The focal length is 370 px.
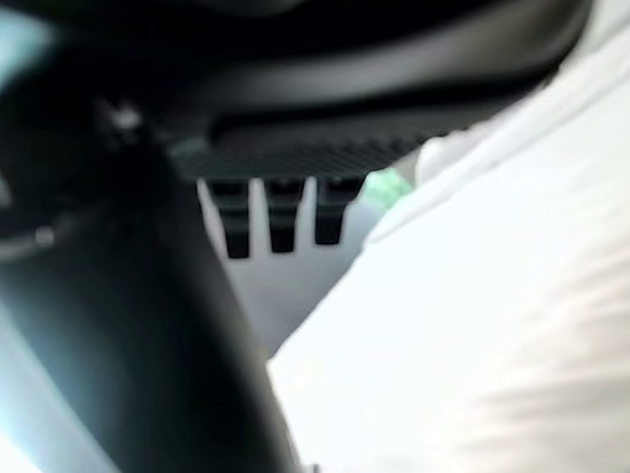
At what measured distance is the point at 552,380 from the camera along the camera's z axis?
28.8 centimetres

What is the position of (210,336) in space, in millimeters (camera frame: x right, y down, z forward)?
(-21, 20, 72)

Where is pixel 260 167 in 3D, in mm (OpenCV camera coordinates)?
(-12, -15, 81)

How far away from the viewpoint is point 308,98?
5.8cm

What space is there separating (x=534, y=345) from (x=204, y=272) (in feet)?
1.092

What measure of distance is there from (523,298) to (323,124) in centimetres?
37.3

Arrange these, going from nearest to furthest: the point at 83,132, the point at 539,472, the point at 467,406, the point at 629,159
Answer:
the point at 83,132
the point at 539,472
the point at 467,406
the point at 629,159

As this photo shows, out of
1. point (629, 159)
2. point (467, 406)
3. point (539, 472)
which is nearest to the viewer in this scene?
point (539, 472)

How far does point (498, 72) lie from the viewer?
0.059 meters

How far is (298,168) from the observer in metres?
0.083

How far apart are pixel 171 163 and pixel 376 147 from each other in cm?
3.8

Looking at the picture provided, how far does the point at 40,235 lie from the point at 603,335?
36.3 cm

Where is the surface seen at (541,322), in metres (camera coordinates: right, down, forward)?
(0.193, 0.075, 0.332)

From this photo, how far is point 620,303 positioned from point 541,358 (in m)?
0.073

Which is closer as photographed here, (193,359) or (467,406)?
(193,359)

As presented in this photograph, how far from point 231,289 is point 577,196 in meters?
0.491

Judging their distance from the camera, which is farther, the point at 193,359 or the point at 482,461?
the point at 482,461

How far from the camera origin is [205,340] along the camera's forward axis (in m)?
0.071

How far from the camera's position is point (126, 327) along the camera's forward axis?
65 millimetres

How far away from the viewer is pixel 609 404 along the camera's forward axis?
0.911 feet

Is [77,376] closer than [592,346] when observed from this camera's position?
Yes

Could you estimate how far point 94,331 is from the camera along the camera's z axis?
0.064 meters

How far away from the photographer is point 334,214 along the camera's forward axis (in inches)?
6.96
